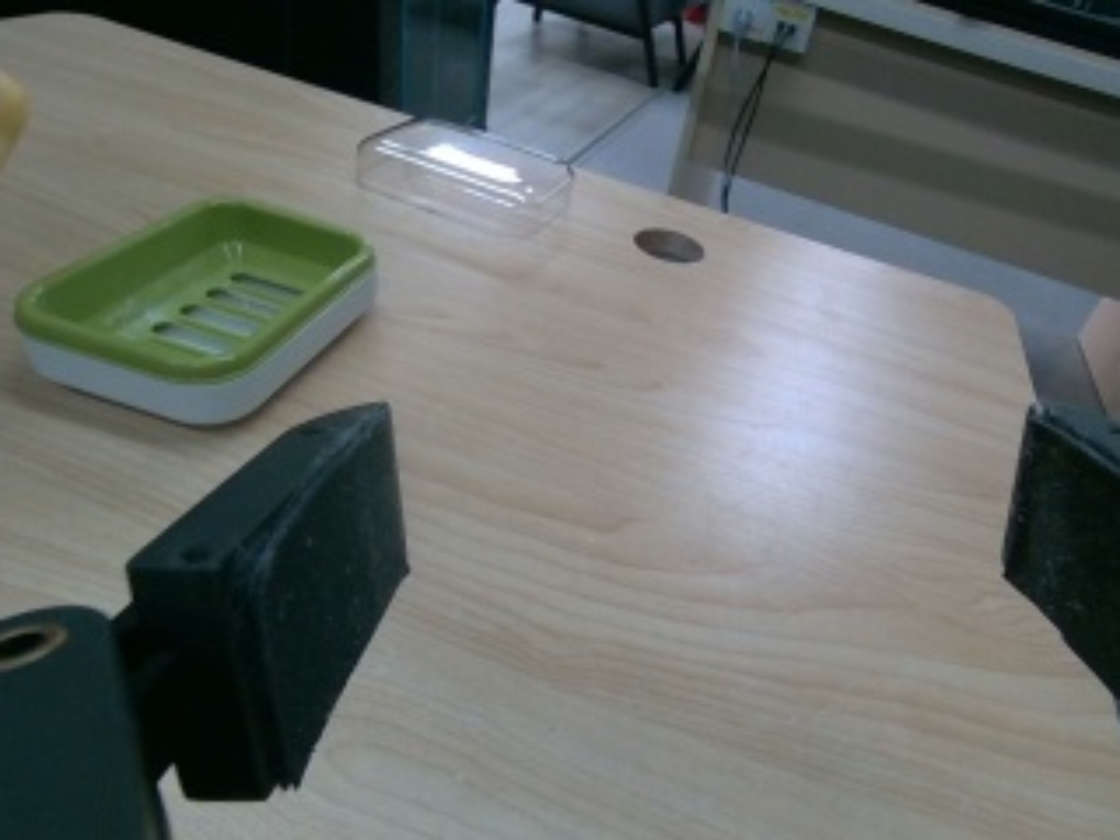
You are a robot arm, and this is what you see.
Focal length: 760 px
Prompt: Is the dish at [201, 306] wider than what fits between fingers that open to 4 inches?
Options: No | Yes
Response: Yes

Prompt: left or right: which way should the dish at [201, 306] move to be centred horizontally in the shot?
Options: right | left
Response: right

